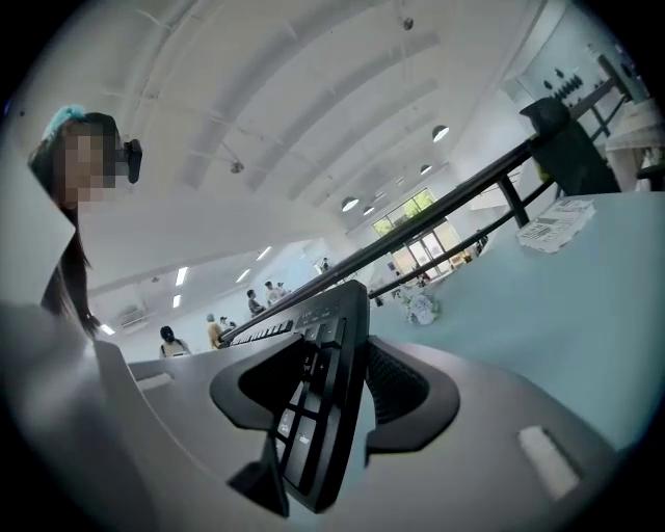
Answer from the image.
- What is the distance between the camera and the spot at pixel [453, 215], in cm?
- approximately 548.7 cm
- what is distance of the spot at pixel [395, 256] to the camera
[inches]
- approximately 285.2 in
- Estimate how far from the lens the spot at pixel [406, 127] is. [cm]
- approximately 357.6 cm
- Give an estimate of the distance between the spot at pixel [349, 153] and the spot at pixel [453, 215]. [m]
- approximately 4.942 m
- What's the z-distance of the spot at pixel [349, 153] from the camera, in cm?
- approximately 394.3 cm
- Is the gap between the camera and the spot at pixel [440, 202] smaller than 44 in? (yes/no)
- yes
